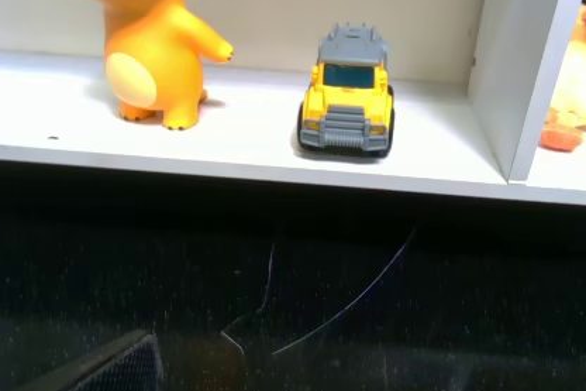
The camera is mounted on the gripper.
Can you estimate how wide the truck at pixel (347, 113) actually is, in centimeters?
Roughly 5.4 cm
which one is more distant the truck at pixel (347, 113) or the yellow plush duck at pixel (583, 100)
The yellow plush duck
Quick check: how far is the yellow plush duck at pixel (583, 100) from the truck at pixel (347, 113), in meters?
Roughly 0.182 m
